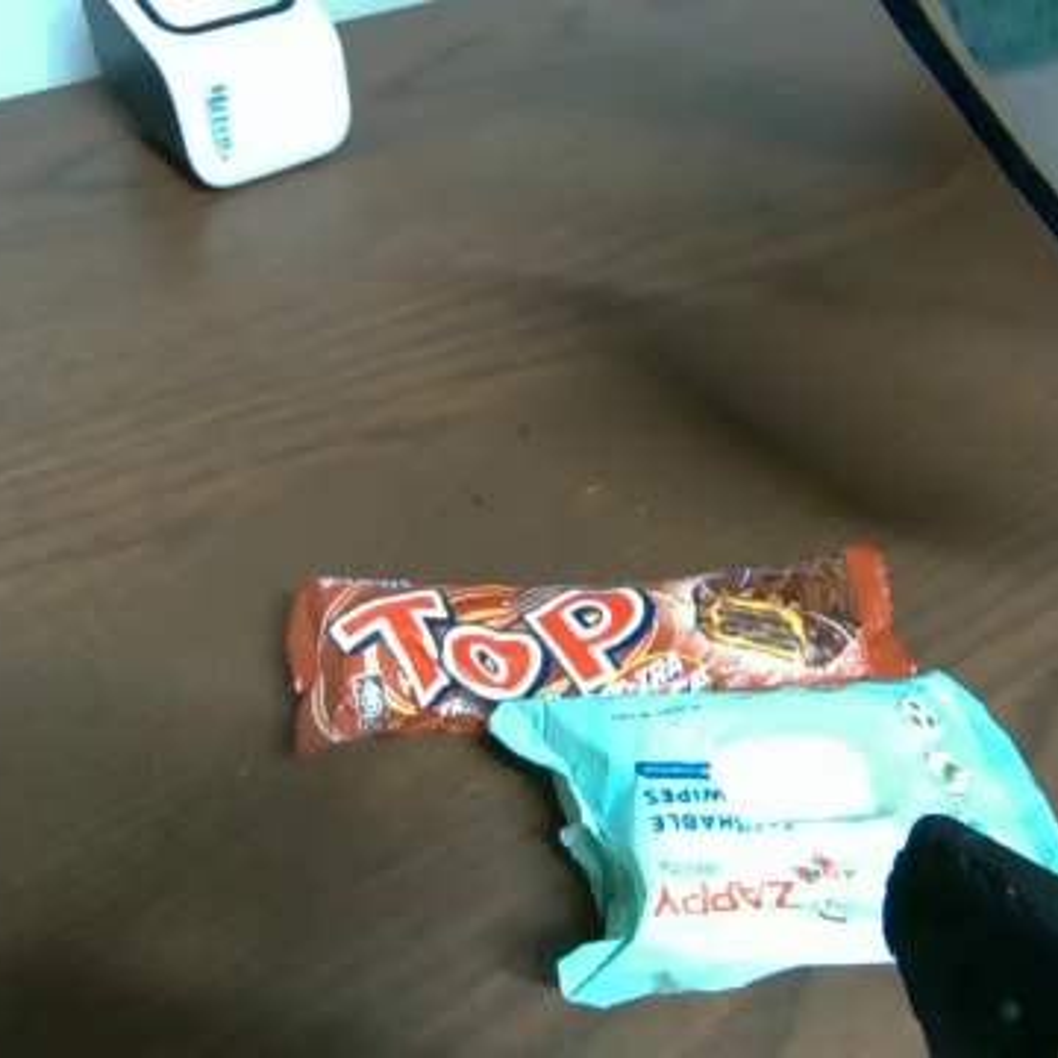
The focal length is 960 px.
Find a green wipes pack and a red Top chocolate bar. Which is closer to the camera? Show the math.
Green wipes pack: at (747, 797), depth ≈ 21.0 cm
Red Top chocolate bar: at (407, 650), depth ≈ 25.8 cm
Comparison: 21.0 < 25.8
Answer: green wipes pack
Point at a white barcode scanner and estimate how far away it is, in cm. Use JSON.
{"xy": [224, 69], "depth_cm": 41.2}
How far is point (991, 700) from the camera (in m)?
0.27
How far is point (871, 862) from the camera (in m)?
0.21
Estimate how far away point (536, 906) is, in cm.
22.8
